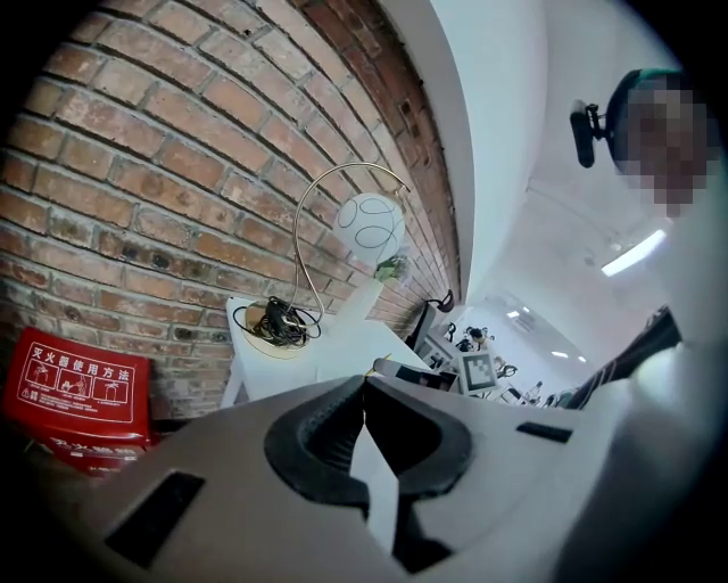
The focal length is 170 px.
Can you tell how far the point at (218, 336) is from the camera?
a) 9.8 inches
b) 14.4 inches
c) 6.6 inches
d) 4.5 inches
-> b)
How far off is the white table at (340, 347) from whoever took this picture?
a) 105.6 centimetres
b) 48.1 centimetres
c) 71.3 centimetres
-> b)
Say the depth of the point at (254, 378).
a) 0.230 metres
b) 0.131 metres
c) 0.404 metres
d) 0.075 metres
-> a)
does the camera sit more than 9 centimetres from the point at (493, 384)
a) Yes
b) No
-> a)
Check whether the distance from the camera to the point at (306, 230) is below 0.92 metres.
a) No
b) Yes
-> b)
